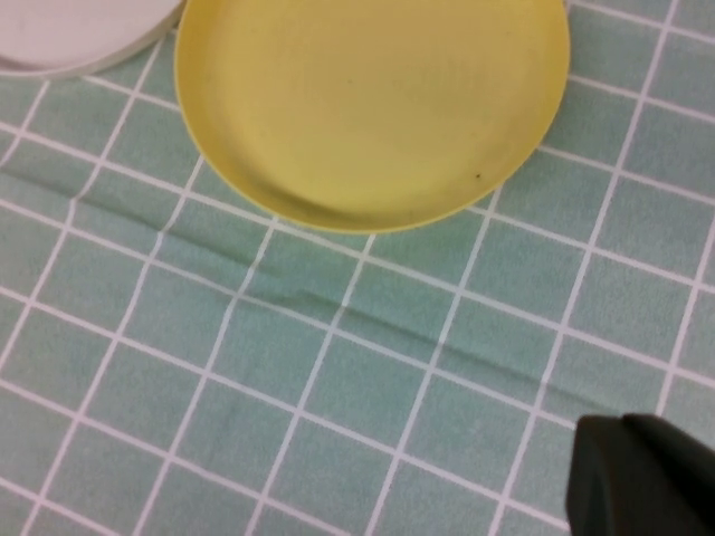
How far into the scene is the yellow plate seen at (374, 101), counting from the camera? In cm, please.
34.6cm.

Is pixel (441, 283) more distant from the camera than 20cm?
Yep.

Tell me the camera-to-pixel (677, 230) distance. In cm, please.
32.0cm.

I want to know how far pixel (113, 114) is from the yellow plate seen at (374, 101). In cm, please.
13.9cm.

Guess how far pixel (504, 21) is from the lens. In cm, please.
34.8cm.

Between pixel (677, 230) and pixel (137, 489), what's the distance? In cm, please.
28.1cm.

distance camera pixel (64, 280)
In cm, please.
34.3cm.

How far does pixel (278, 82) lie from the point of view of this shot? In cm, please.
35.3cm.

